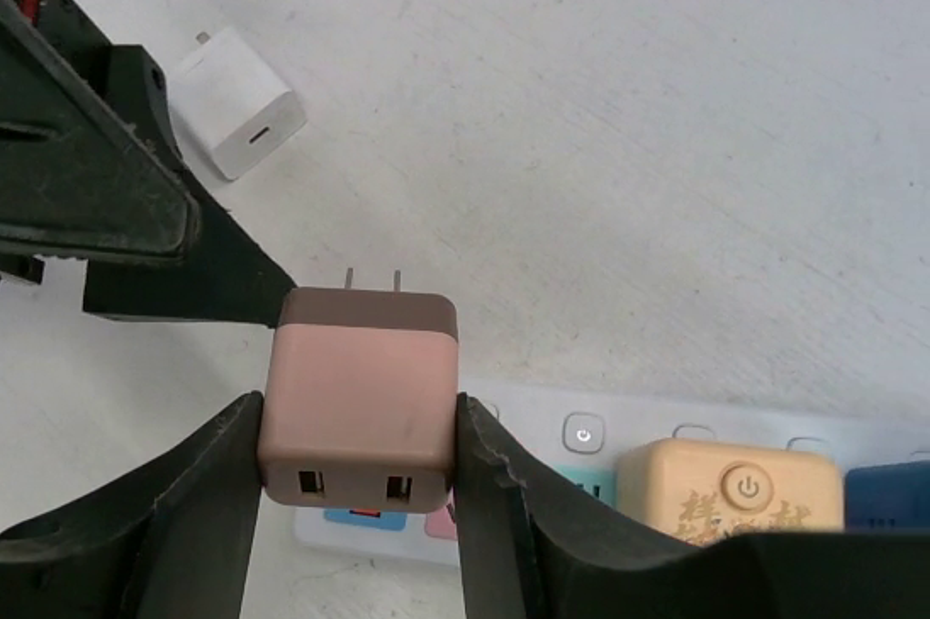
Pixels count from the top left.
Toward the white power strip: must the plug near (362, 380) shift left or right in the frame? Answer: right
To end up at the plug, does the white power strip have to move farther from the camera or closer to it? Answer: closer
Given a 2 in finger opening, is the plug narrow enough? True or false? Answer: true
